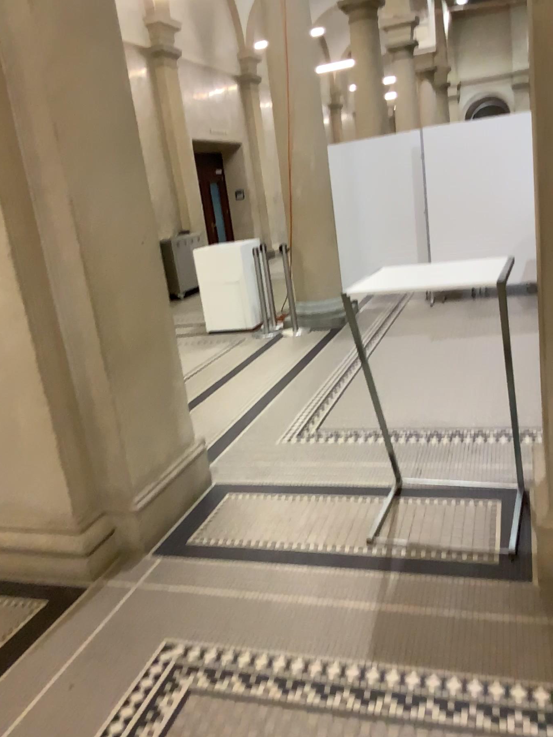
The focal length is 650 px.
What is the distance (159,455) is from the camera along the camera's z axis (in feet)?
10.3

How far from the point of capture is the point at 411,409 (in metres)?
4.25

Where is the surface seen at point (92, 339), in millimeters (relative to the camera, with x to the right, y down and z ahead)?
(-783, -124, 2756)

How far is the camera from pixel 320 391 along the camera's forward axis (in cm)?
485

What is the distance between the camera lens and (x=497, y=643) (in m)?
2.12

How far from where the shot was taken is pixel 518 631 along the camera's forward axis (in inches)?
84.9

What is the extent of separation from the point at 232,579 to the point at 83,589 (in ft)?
2.12

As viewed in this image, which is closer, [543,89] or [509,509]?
[543,89]

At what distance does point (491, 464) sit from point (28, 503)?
226 cm

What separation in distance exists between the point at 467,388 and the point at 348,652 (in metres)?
2.67

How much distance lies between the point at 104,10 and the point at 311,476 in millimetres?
2453

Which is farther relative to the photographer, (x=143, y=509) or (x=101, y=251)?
(x=143, y=509)

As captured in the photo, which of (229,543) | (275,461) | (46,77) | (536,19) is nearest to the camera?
(536,19)

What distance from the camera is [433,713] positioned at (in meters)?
1.88

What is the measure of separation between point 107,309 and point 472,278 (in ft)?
5.06

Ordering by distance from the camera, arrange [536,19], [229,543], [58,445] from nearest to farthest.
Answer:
[536,19] < [58,445] < [229,543]

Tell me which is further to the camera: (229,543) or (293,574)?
(229,543)

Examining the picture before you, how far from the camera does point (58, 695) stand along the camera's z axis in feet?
7.07

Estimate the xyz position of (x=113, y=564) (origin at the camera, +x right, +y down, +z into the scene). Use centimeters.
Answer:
(-72, 87, 288)

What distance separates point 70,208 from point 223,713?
1.96 metres

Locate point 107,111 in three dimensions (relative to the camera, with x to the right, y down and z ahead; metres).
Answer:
(-0.75, -1.14, 2.84)

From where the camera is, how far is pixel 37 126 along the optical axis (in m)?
2.52

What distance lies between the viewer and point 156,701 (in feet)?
6.77
